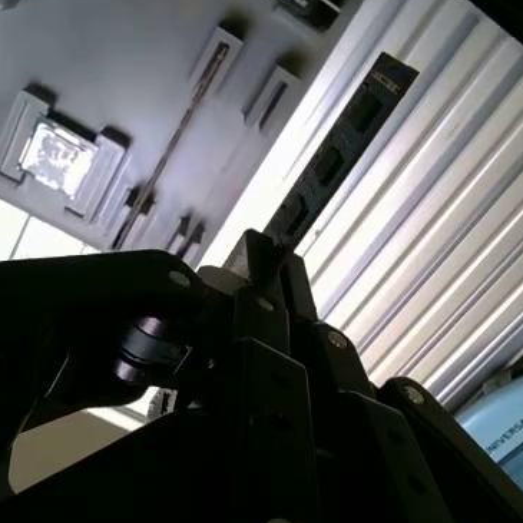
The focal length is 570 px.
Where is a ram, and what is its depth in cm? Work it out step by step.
Position in the image: (341, 148)
Endpoints: (280, 242), (400, 62)
Apparent size = √((400 - 280)² + (242 - 62)²) = 216 px
Actual size ≈ 5.3 cm
Depth = focal length × actual size / apparent size = 570 × 5.3 / 216 = 14.0 cm
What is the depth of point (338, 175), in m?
0.141
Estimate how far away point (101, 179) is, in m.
0.333
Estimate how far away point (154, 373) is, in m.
0.105
